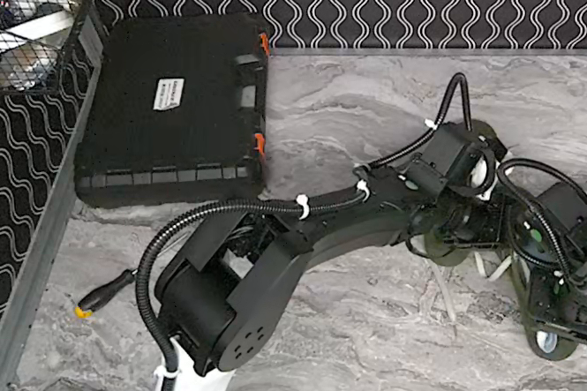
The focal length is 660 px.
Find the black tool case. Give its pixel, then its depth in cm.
(177, 109), 105.4 cm
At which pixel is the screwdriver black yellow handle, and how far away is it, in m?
(97, 295), 0.915 m
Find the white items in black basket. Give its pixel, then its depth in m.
(34, 18), 0.761 m
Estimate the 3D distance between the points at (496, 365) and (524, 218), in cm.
28.5
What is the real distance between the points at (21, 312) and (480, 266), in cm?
67.3
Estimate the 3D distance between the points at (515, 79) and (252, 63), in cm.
46.9
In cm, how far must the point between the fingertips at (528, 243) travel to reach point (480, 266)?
9.0
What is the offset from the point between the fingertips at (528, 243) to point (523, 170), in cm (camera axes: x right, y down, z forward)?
-2.0, -10.3, -6.1
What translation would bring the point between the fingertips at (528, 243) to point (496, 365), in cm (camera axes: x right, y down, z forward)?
-4.7, 15.8, -2.3
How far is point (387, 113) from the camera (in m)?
1.152
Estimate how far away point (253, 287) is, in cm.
52.5
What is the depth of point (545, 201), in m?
0.676
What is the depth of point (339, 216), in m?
0.613
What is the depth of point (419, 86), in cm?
118.7
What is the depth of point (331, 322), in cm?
91.4
